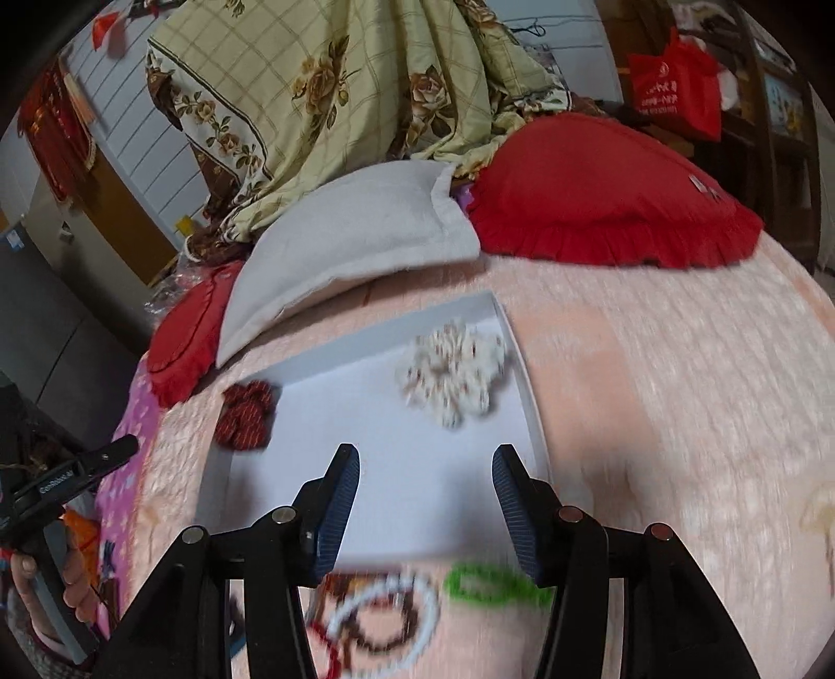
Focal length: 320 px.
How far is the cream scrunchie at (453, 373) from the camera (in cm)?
25.1
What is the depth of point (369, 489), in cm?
24.3
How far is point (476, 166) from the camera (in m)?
0.63
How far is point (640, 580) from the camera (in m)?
0.05
